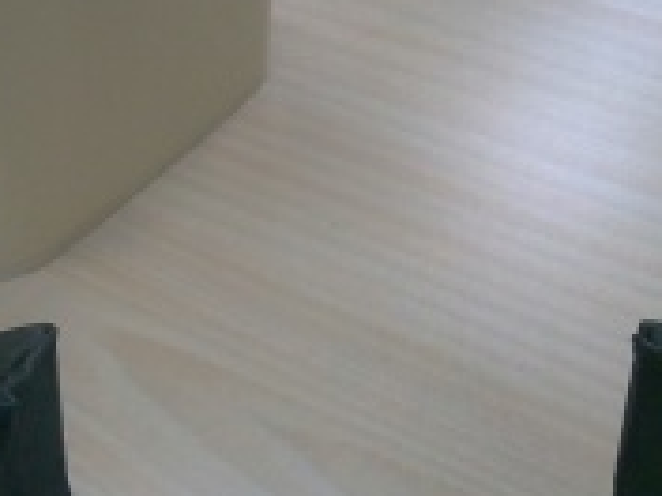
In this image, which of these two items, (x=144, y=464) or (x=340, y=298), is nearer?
(x=144, y=464)

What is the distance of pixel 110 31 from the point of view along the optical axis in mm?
200

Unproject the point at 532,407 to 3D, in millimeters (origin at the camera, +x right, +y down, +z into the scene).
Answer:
(48, 39, 200)

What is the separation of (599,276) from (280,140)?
10.4 cm

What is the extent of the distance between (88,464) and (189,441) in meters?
0.02

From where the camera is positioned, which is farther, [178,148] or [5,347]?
[178,148]

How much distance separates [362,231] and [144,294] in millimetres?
65

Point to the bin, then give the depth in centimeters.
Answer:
[13, 46], 17.7 centimeters

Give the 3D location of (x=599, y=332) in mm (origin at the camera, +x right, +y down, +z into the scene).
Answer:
(69, 22, 218)

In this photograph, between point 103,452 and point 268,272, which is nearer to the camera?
point 103,452

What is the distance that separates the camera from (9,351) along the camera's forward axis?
86mm

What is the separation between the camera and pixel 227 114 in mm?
266

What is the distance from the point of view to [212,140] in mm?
261

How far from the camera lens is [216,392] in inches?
7.76

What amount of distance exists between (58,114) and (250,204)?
0.212 feet

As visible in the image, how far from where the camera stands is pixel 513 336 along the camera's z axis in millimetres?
215

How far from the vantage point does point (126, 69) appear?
8.33 inches

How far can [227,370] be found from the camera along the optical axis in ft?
0.66
